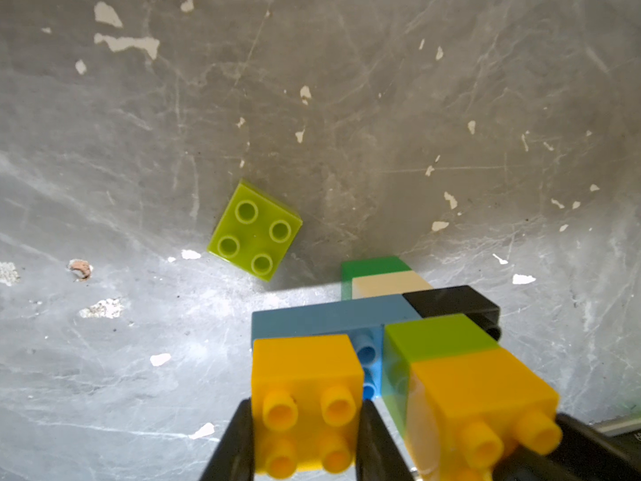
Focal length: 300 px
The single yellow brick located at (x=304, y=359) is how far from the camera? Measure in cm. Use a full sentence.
The single yellow brick located at (x=304, y=359) appears at a camera distance of 8.9 cm.

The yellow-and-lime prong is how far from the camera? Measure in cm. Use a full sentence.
The yellow-and-lime prong appears at a camera distance of 8.1 cm.

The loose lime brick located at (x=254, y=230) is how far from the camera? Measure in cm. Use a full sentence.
The loose lime brick located at (x=254, y=230) appears at a camera distance of 12.9 cm.

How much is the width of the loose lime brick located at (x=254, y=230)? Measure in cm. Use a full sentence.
Side to side, the width of the loose lime brick located at (x=254, y=230) is about 3.2 cm.

